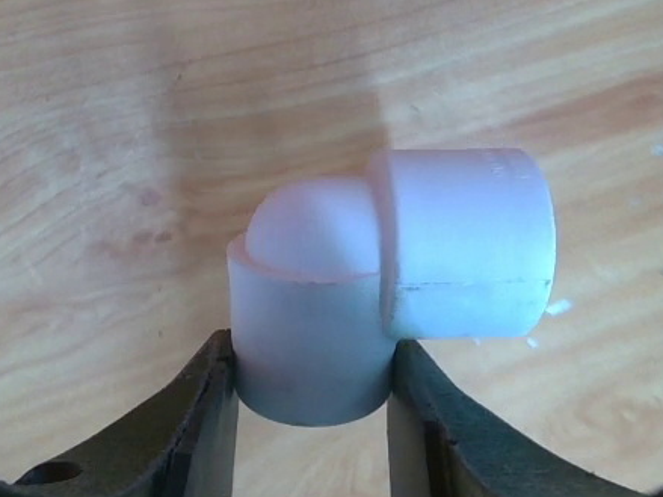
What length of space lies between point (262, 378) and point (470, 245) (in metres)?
0.047

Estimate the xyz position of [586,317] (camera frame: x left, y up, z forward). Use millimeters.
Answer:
(-79, -22, 203)

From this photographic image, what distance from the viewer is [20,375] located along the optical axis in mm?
180

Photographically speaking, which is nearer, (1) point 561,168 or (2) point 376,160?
(2) point 376,160

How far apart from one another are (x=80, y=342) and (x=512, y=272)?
12.3 centimetres

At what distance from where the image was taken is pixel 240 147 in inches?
6.76

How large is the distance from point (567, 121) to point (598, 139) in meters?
0.012

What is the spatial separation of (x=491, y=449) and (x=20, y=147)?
13.7 centimetres

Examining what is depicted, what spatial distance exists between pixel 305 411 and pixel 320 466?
3.36 inches

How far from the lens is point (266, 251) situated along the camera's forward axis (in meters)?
0.120

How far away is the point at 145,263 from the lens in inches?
6.95

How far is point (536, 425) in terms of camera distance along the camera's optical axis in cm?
21.1

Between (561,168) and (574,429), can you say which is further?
(574,429)

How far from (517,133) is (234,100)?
0.255ft

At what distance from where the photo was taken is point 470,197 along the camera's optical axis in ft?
0.383

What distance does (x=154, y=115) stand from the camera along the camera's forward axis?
0.546 ft

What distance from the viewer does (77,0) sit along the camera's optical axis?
0.512 ft

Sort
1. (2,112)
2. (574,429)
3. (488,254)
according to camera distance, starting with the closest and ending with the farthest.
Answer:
1. (488,254)
2. (2,112)
3. (574,429)

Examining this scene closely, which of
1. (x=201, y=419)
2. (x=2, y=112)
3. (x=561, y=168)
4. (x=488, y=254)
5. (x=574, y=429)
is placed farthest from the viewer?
(x=574, y=429)

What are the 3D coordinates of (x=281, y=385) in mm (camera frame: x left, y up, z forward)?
(10, -27, 125)

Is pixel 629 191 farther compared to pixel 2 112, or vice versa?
pixel 629 191

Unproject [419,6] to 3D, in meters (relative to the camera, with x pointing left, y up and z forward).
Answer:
(-0.022, 0.062, 0.169)

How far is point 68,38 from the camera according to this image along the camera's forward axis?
0.518 ft
